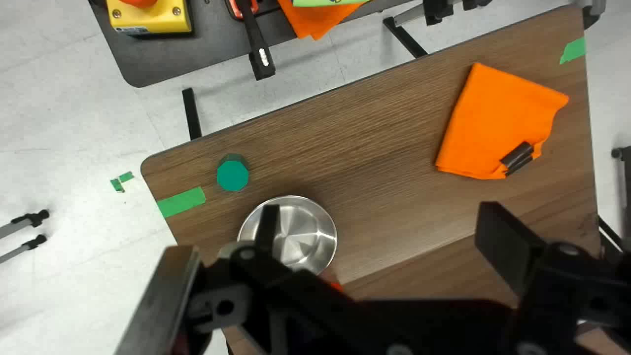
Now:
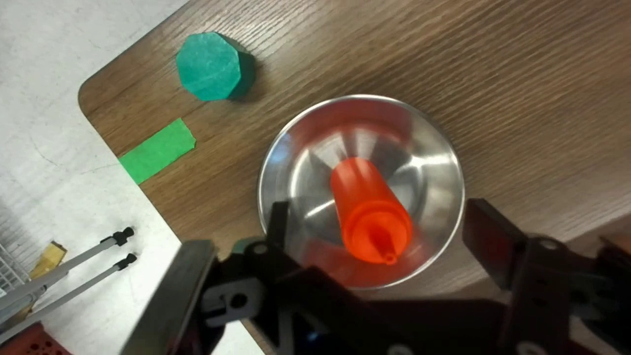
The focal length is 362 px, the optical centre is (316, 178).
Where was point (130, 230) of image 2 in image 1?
[46, 212]
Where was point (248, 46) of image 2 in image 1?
[247, 158]
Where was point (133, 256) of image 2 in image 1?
[43, 237]
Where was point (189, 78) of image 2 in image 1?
[221, 178]
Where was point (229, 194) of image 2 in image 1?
[218, 229]
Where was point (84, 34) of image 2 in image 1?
[35, 25]
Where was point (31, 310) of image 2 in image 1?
out of view
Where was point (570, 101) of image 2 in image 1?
[389, 210]
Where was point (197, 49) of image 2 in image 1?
[229, 167]
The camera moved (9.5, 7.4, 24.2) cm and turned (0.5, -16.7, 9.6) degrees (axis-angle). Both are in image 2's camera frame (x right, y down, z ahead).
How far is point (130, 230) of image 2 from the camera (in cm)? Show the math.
Match in image 1: (46, 212)
Lens distortion: small
With the camera's turn undone = (46, 212) rotated by (-0.5, 16.7, -9.6) degrees = (191, 240)
Parallax in x = 191 - 130 = 61 px
Pixels from centre = 191 - 316 = -125 px
Depth = (focal length * move right - pixels from centre * move ahead) / parallax = (362 * 9.5 - (-125) * 24.2) / 61 = (3439 - (-3025)) / 61 = 6464 / 61 = 106.0 cm
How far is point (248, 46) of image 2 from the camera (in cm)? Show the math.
Match in image 1: (247, 158)
Lens distortion: small
With the camera's turn undone = (247, 158) rotated by (-0.5, 16.7, -9.6) degrees = (351, 164)
Parallax in y = 164 - 46 = 118 px
Pixels from centre = 164 - 178 = -14 px
Depth = (focal length * move down - pixels from centre * move ahead) / parallax = (362 * 7.4 - (-14) * 24.2) / 118 = (2678.8 - (-338.8)) / 118 = 3017.6 / 118 = 25.6 cm
